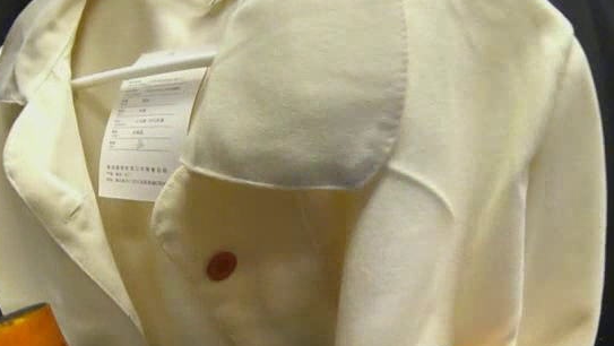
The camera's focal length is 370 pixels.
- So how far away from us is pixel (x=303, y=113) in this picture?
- around 9.5 cm
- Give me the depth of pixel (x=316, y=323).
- around 12.7 cm
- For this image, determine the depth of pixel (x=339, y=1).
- around 9.7 cm
